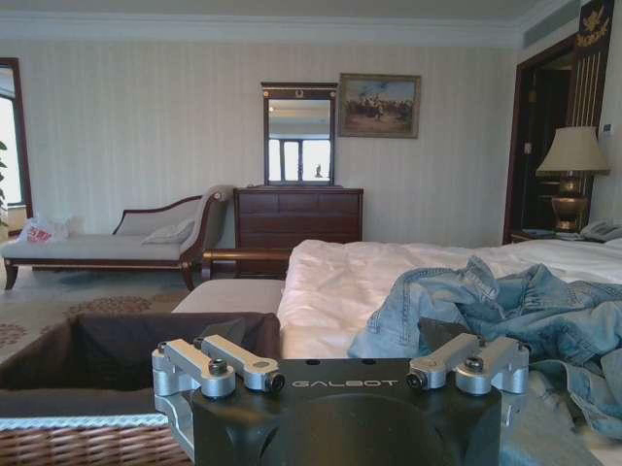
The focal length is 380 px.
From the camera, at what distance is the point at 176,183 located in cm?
386.9

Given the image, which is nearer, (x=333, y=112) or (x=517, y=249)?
(x=517, y=249)

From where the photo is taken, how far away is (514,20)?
3.702 meters

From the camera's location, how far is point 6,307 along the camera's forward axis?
2.806 meters

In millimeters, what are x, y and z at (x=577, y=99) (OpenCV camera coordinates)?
(2020, -1055, 2911)

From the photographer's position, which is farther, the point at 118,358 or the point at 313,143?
the point at 313,143

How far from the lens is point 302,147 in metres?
3.834

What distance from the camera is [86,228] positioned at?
389.4 cm

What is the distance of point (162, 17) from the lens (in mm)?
3636

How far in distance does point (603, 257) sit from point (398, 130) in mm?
2724

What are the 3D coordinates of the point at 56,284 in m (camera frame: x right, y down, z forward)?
(-2.289, 0.426, 3.385)

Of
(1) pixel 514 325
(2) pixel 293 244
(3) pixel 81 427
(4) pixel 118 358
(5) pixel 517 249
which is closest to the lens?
(3) pixel 81 427

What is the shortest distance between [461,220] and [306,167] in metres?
1.713

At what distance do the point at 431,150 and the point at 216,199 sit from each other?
222.1 cm

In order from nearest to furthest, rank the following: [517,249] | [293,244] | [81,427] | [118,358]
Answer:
[81,427]
[118,358]
[517,249]
[293,244]

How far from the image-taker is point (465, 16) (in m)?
3.630

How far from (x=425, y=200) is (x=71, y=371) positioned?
370.1cm

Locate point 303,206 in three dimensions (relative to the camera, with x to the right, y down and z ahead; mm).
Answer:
(-88, -279, 3453)

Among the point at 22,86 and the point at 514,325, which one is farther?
the point at 22,86

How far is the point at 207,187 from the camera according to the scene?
388.4 centimetres

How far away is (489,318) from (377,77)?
360.5cm

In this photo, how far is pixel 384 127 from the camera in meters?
3.856

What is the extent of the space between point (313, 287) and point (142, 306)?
2.179 m
